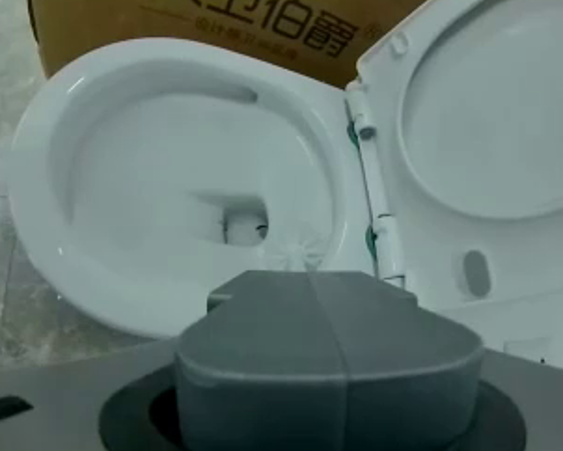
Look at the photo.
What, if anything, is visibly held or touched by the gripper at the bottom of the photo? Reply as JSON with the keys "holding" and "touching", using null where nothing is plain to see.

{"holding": null, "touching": null}

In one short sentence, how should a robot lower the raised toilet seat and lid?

Lower them slowly and gently so they don't slam against the ceramic rim.

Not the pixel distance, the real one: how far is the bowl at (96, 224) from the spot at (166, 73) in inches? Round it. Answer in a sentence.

The distance of the bowl at (96, 224) from the spot at (166, 73) is about 8 inches.

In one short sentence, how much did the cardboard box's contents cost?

The photo doesn't show the price, so I can't tell.

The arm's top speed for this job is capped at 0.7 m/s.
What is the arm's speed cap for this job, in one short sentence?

The arm's speed is capped at 0.7 m/s.

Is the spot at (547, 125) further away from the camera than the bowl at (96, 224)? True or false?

False

